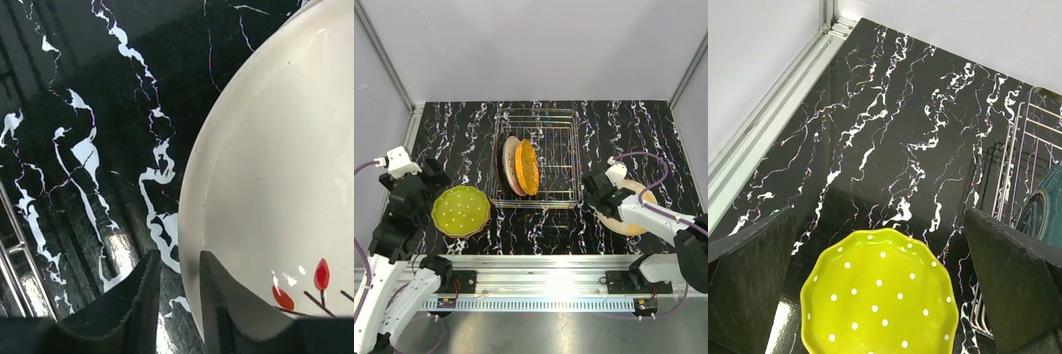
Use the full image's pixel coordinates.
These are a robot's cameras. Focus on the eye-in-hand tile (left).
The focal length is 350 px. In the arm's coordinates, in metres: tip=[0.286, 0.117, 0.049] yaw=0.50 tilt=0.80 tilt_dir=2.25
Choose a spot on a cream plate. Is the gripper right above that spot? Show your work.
Cream plate: pixel (339, 175)
Going straight down, the gripper lands at: (182, 255)
Gap right in the picture ≈ 0.071 m
Gap up in the picture ≈ 0.035 m
Picture right, in the arm's axes = (cos(yaw), sin(yaw)) = (cos(0.50), sin(0.50)) = (0.878, 0.479)
Picture up, in the arm's axes = (-sin(yaw), cos(yaw)) = (-0.479, 0.878)
Move = gap right · picture right + gap up · picture up = 0.071 · (0.878, 0.479) + 0.035 · (-0.479, 0.878) = (0.046, 0.065) m
Goal = tip + move = (0.286, 0.117) + (0.046, 0.065) = (0.332, 0.182) m
Distance to move = √(0.046² + 0.065²) = 0.080 m
Lined up (within 0.02 m)? 0.080 ≥ 0.02, so no
